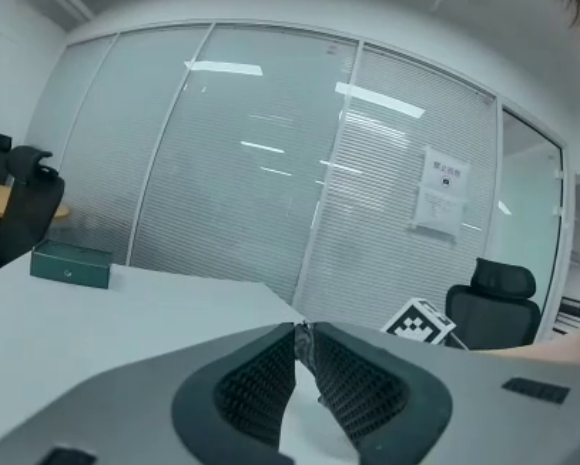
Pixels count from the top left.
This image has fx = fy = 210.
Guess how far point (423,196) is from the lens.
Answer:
approximately 1067 millimeters
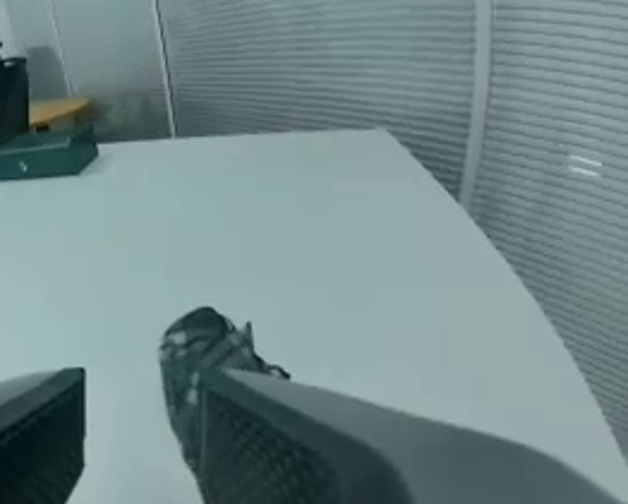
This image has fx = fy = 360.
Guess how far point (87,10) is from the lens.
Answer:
approximately 1180 millimeters
